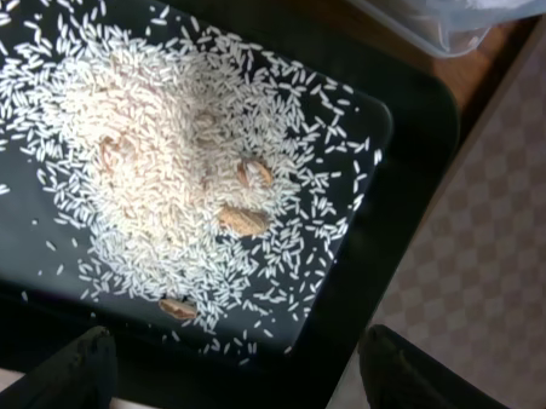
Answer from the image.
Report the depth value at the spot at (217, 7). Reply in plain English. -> Its depth is about 17.4 centimeters.
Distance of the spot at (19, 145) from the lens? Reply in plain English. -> Depth: 17.5 centimeters.
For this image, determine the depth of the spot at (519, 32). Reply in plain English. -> 21.5 centimeters.
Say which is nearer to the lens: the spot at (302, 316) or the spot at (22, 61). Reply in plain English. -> The nearer one is the spot at (22, 61).
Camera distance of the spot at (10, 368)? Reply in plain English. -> About 15.9 centimeters.
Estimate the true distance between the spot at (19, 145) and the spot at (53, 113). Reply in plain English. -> ~2.3 centimeters
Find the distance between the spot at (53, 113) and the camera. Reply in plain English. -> That's 17.5 centimeters.
